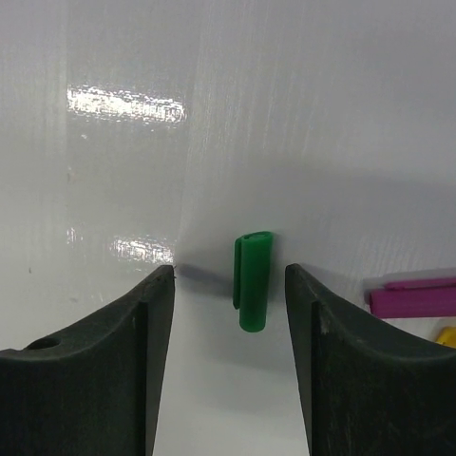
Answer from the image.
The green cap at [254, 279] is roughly 1.4 centimetres across.
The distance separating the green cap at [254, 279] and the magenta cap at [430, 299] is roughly 6.5 centimetres.
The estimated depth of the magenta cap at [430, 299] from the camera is 13.6 centimetres.
